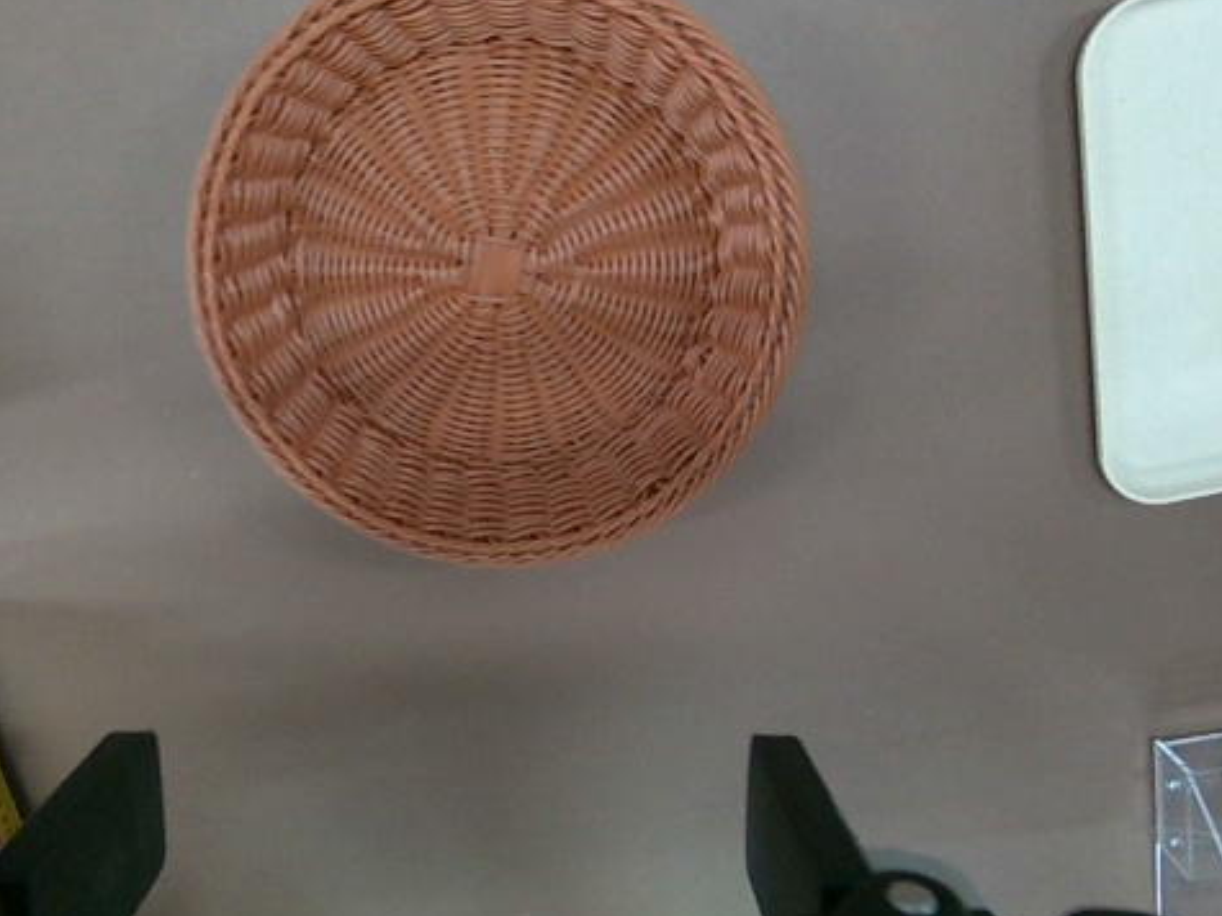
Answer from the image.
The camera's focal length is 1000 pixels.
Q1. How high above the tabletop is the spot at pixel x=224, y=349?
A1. 5.3 cm

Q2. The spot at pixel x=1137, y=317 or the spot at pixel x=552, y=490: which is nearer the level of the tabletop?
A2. the spot at pixel x=1137, y=317

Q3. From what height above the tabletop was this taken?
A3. 52.8 cm

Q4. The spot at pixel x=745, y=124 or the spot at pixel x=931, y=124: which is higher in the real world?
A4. the spot at pixel x=745, y=124

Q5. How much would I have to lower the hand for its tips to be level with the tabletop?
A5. 38.7 cm

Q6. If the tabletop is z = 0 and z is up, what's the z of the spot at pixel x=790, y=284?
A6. 6.0 cm

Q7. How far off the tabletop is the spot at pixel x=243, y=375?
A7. 4.9 cm

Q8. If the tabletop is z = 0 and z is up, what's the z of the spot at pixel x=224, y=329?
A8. 5.1 cm

